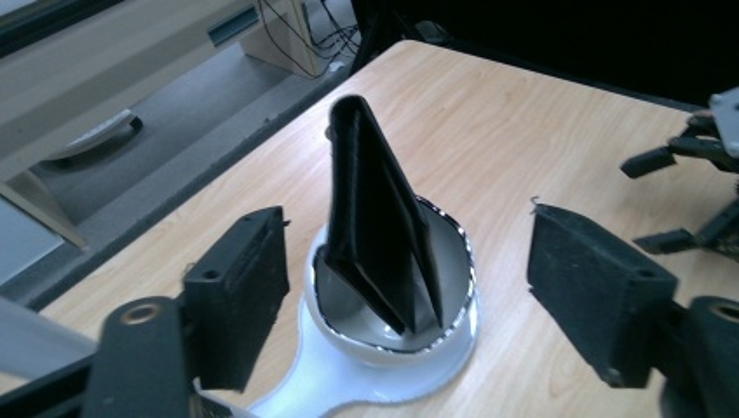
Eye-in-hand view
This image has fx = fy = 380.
How far is the surface at (295,21) from where the picture was taken?
a: 463.4 centimeters b: 216.5 centimeters c: 148.0 centimeters d: 316.8 centimeters
c
From where the camera sits, does the surface at (25,175) lie nearer than the surface at (698,253)?
a: No b: Yes
a
Tell me the distance from the viewpoint to the surface at (497,387).
a: 62.6 centimeters b: 14.6 centimeters c: 129.7 centimeters d: 30.3 centimeters
d
